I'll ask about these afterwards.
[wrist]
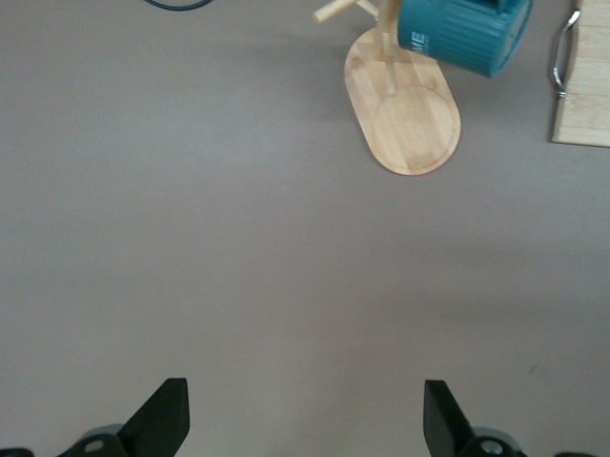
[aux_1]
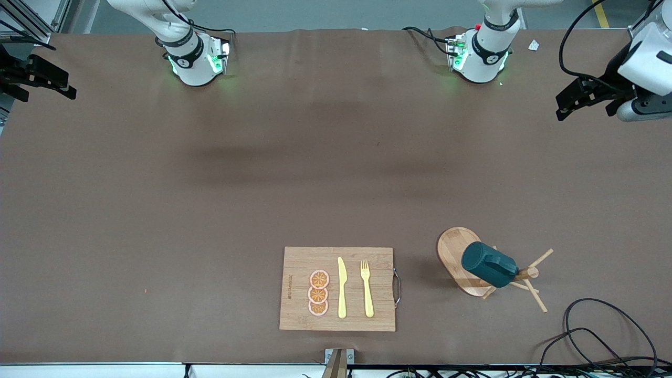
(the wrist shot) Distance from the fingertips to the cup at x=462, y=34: 13.5 inches.
